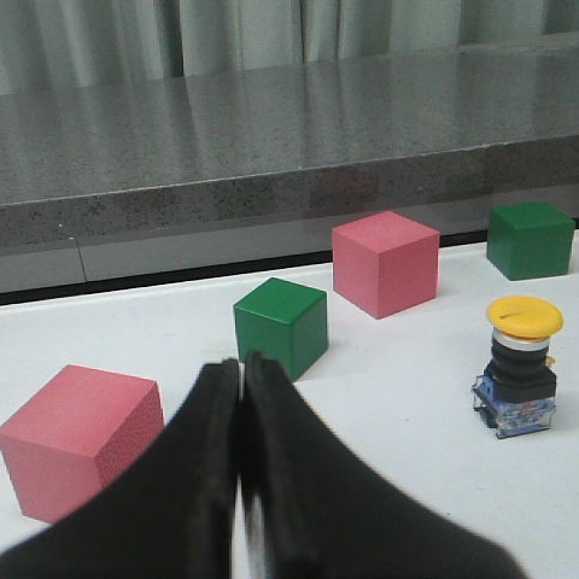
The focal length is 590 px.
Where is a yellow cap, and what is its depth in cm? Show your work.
Position in the image: (521, 316)
Edges: (489, 317), (562, 317)
Size in the image = 562 − 489 = 73 px
Actual size ≈ 3.7 cm
Depth = focal length × actual size / size in the image = 590 × 3.7 / 73 = 29.9 cm
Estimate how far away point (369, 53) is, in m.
1.15
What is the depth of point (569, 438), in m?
0.34
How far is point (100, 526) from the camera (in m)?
0.06
